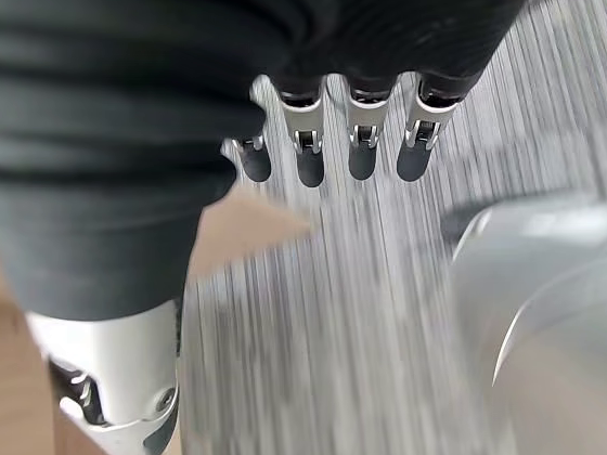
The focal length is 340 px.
Tell me if the surface at [255, 389] is farther away than the surface at [525, 37]. Return a boolean.
true

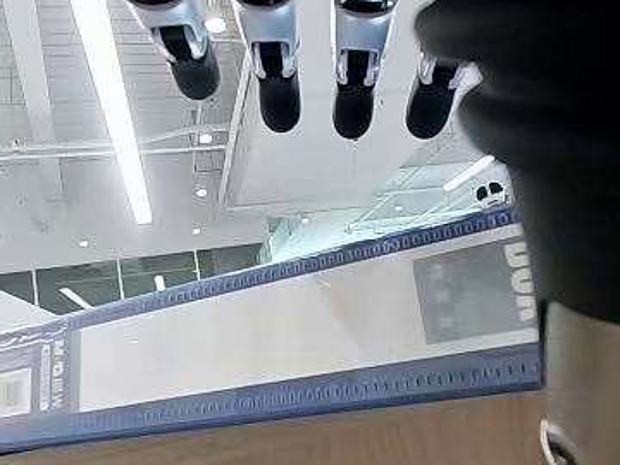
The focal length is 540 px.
Tell me if the surface at [173, 409] is farther away than the surface at [33, 338]. Return a boolean.
false

